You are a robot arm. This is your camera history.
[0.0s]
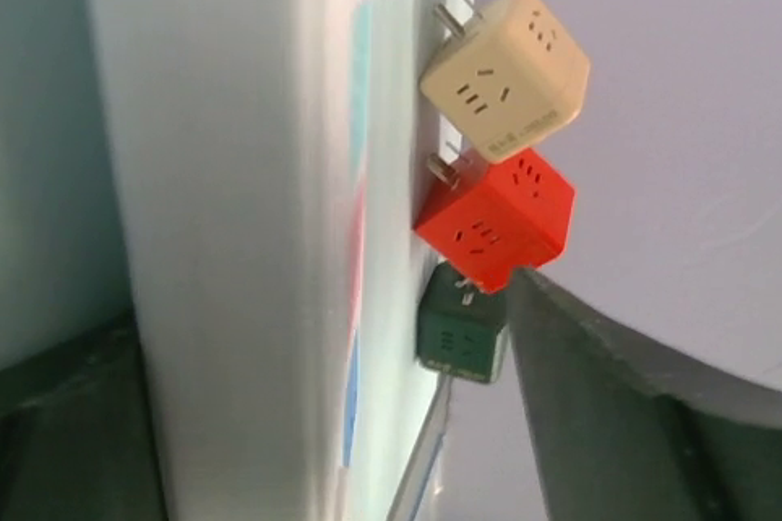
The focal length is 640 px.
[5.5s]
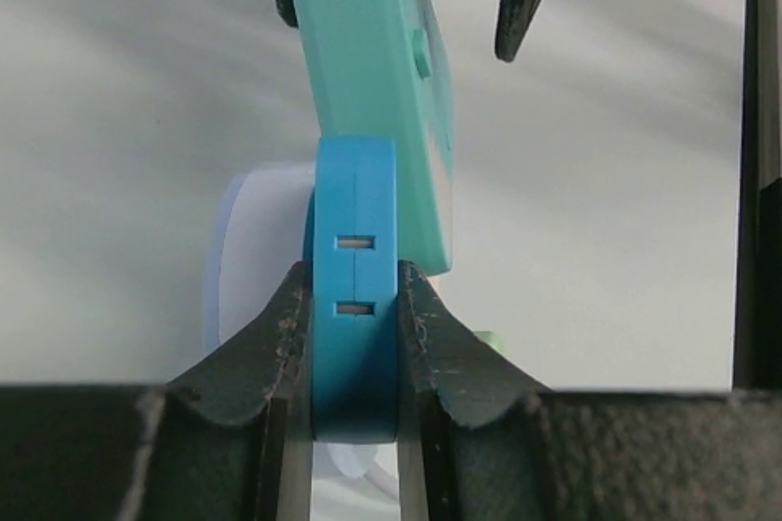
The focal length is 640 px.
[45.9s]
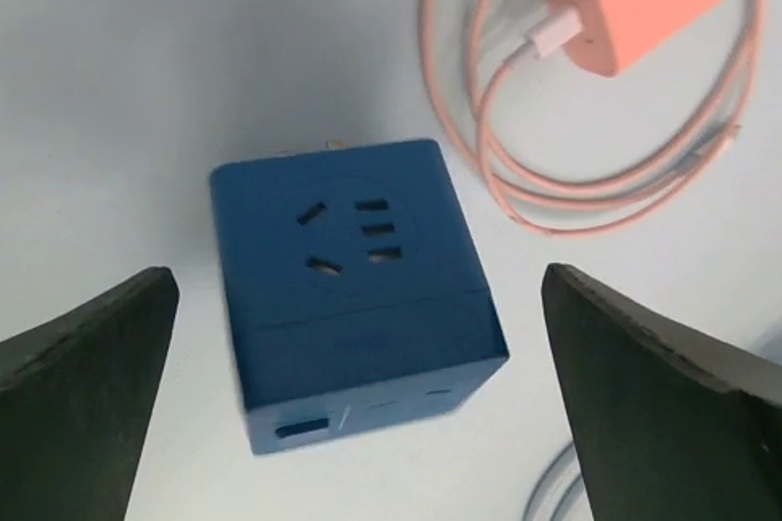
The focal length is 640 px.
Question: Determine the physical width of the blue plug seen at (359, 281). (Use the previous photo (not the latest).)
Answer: Just about 1.6 cm.

